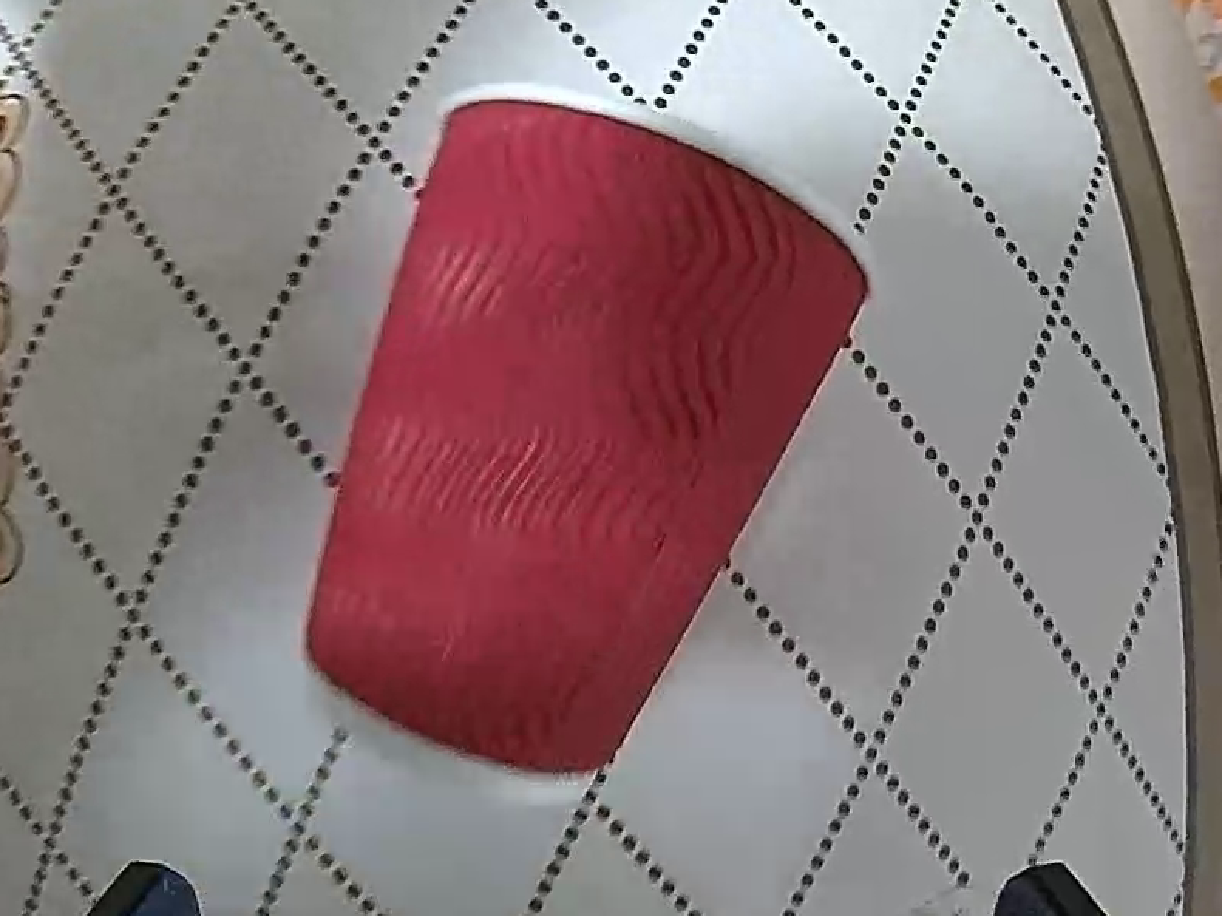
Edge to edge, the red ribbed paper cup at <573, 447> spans 7cm.
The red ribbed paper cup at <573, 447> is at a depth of 14cm.
